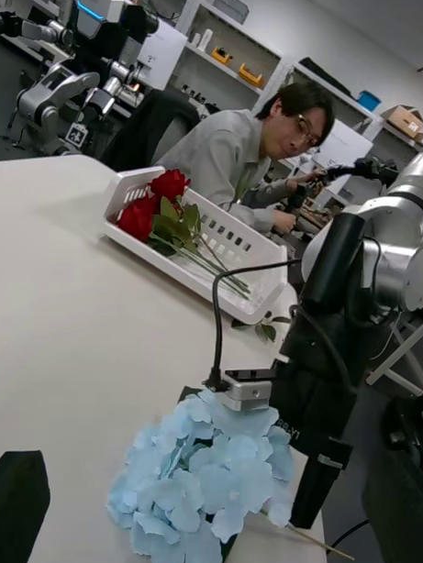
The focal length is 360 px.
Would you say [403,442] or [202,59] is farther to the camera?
[202,59]

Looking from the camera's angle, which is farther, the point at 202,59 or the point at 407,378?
the point at 202,59

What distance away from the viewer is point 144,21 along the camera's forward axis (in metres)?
1.80

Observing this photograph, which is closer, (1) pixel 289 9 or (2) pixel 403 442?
(2) pixel 403 442

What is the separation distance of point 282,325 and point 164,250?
304 mm

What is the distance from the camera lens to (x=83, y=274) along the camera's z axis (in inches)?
21.98

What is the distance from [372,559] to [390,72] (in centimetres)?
541.6

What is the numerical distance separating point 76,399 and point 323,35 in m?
5.79

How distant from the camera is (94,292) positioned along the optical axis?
1.759 ft

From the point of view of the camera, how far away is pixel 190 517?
0.27m

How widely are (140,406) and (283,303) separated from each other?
0.56 meters

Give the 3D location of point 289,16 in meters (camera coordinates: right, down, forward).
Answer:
(1.039, -3.535, 4.767)

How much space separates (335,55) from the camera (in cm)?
482.1

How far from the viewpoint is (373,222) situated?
1.304 feet

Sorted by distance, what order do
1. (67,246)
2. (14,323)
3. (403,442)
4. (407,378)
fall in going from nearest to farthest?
(14,323), (67,246), (403,442), (407,378)

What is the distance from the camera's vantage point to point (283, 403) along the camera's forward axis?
13.45 inches

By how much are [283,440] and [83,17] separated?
2259 millimetres

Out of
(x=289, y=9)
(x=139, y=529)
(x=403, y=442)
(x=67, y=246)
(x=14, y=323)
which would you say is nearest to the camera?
(x=139, y=529)

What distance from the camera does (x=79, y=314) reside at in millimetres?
481

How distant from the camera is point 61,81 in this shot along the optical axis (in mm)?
1884

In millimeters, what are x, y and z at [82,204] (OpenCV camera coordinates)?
(-273, -164, 756)

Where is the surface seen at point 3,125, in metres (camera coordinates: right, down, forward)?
(-1.788, -1.347, 3.047)
